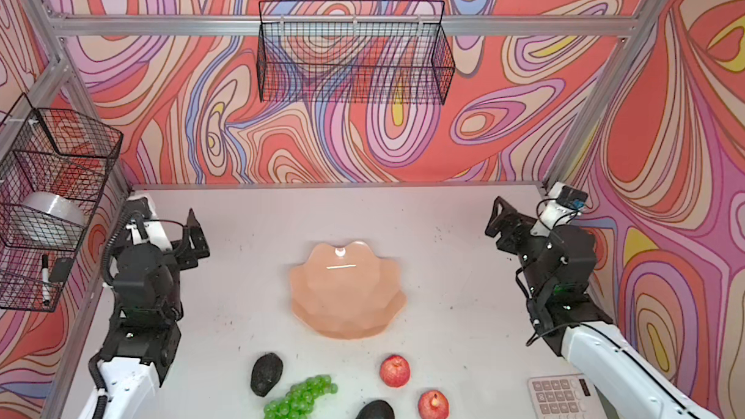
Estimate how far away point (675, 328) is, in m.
0.851
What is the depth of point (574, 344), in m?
0.583
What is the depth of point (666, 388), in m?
0.483
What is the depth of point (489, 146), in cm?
120.0
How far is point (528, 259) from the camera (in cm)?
71.2
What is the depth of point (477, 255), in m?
1.102
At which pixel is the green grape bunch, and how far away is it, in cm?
(283, 417), 79.8 cm
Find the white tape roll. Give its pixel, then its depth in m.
(43, 219), 0.709 m
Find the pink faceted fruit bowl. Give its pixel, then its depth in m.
(350, 291), 1.005 m
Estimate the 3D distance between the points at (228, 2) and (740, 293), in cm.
103.9
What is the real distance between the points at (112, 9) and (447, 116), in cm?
79.5
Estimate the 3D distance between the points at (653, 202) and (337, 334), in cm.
69.0
